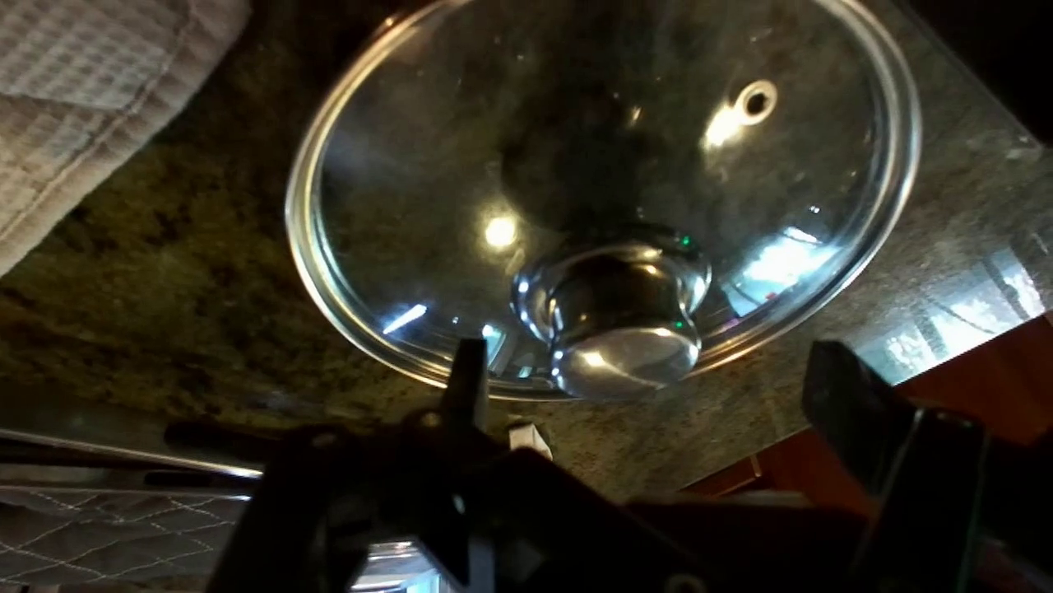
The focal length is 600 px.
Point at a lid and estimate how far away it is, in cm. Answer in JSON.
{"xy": [601, 179], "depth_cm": 19.2}
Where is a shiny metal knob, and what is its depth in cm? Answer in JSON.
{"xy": [609, 299], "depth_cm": 16.7}
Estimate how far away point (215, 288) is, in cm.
21.6
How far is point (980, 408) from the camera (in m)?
1.504
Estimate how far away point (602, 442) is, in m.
0.349
